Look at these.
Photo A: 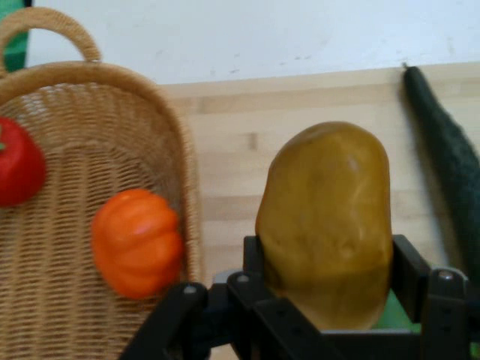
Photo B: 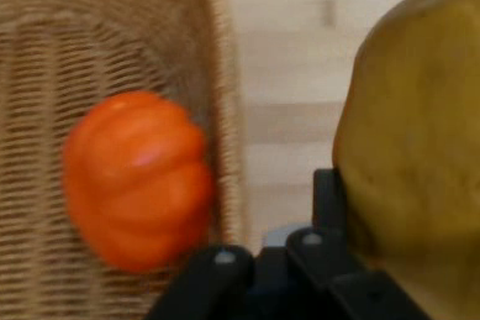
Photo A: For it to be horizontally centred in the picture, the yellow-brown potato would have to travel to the left.
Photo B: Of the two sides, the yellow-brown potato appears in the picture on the right.
